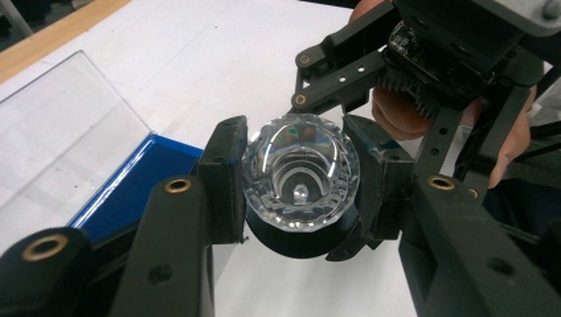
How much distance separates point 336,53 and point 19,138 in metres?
0.21

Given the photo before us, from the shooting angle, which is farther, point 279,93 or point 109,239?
point 279,93

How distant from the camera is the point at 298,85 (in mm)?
155

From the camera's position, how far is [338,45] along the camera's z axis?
14.5cm

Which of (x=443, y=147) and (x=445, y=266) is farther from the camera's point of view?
(x=443, y=147)

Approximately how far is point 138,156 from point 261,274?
143 mm

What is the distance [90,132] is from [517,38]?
278 mm

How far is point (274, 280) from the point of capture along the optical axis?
200 millimetres

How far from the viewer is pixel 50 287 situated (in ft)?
0.16

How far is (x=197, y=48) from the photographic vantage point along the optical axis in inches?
14.81

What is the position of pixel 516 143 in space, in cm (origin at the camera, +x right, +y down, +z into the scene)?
(11.9, -0.8, 14.3)

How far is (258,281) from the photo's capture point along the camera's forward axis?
20.0cm

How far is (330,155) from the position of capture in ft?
0.31

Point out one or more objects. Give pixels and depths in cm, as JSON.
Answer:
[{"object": "faceted crystal knob", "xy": [301, 173], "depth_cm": 9.4}]

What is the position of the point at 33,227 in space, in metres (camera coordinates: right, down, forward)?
(-0.191, 0.054, 0.221)

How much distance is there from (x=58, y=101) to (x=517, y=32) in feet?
0.85

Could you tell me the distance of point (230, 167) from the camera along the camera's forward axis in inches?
3.15

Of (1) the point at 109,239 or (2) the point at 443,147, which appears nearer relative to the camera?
(1) the point at 109,239
